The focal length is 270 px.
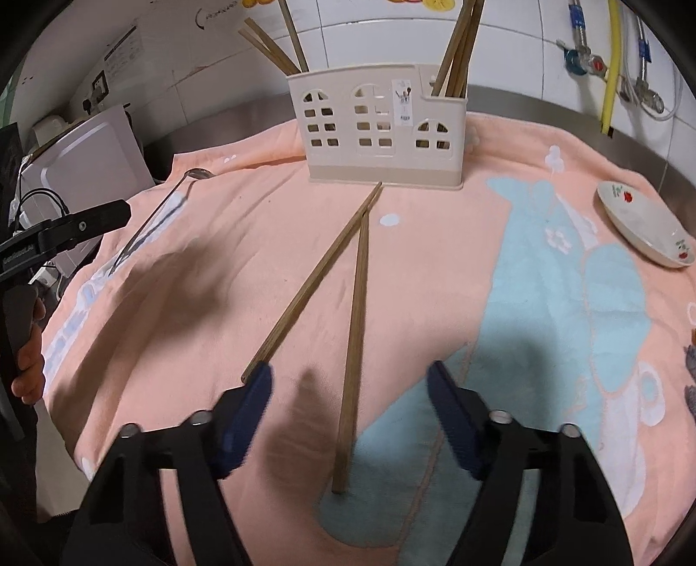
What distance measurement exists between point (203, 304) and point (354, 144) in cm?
22.4

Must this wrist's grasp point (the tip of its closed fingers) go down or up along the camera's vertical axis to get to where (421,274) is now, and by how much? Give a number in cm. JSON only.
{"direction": "up", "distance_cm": 5.2}

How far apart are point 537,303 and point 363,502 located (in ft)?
0.548

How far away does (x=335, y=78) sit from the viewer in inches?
8.02

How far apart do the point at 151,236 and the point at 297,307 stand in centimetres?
30.2

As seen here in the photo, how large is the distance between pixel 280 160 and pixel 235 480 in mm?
413

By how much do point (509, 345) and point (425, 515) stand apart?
108mm

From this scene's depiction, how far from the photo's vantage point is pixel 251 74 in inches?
12.57

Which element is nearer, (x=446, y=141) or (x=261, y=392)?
(x=261, y=392)

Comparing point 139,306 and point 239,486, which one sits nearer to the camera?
point 239,486

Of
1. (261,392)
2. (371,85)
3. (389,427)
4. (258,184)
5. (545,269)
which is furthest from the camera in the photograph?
(258,184)

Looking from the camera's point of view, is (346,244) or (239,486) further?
(346,244)

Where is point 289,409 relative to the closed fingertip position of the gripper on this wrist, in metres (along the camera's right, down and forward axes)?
(-0.033, 0.025, 0.005)

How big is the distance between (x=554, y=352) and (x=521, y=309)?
0.129ft

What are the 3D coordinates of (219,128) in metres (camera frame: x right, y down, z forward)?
(-0.237, -0.312, 0.386)

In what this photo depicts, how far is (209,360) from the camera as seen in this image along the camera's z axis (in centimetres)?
16.1

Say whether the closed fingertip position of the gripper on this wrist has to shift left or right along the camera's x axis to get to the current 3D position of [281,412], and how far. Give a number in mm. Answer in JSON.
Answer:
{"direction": "left", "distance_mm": 37}

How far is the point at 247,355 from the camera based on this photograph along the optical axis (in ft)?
0.528

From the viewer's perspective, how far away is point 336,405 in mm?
133

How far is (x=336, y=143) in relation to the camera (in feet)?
0.878

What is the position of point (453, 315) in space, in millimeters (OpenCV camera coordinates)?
(68, 12, 162)

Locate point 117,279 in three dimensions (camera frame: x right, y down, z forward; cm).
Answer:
(-28.9, -2.0, 24.3)

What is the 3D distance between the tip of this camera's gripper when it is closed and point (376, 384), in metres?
0.021

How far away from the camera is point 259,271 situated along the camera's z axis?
21.3 centimetres

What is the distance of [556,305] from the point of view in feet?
0.495

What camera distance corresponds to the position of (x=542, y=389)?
0.117m

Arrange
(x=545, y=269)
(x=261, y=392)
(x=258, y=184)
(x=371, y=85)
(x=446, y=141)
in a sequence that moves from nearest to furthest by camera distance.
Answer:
(x=261, y=392) < (x=545, y=269) < (x=371, y=85) < (x=446, y=141) < (x=258, y=184)
